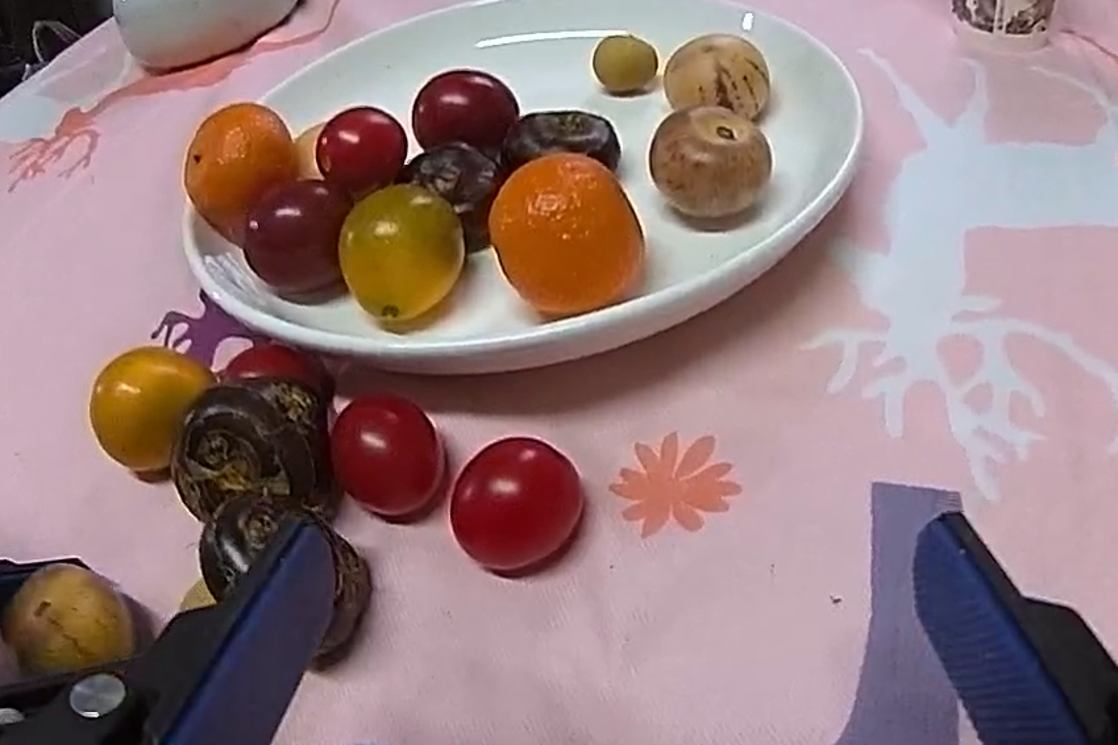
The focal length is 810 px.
If the photo were rotated 180 degrees, which side of the small yellow fruit at (x=63, y=621) would the red tomato at (x=518, y=496) be on, left or right?
Answer: left
If a tool sweeps the red tomato at (x=518, y=496) rightward in the camera image, does the red tomato at (x=518, y=496) get closer to the small yellow fruit at (x=63, y=621)?
Answer: no
